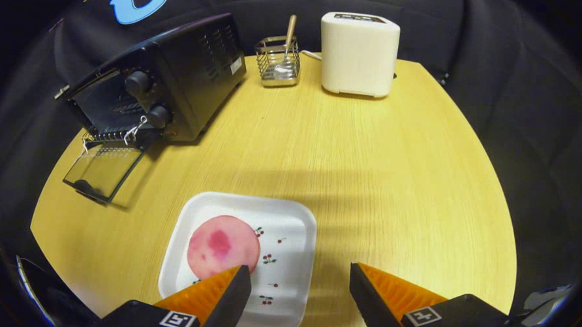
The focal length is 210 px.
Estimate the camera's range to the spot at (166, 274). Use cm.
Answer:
17.9 cm
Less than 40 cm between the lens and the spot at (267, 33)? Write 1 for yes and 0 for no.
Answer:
0
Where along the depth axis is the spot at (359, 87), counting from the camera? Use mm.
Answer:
338 mm
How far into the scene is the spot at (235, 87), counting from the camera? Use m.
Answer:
0.436 m
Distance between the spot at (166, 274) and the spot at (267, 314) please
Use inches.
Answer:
4.8 in
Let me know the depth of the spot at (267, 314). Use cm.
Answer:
15.4 cm
